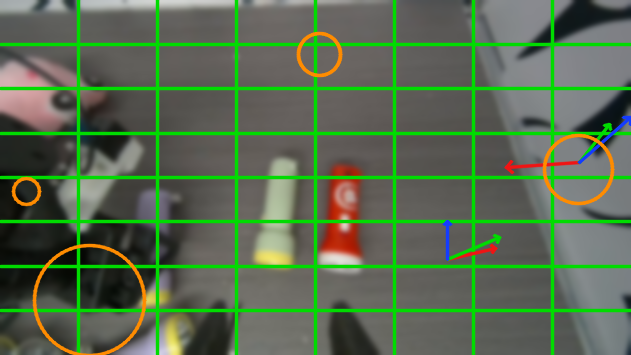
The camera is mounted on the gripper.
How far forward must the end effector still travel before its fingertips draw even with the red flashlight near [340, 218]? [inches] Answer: 7.3 in from the fingertips.
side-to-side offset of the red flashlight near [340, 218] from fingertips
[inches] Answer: About 2.4 in to the right, I think.
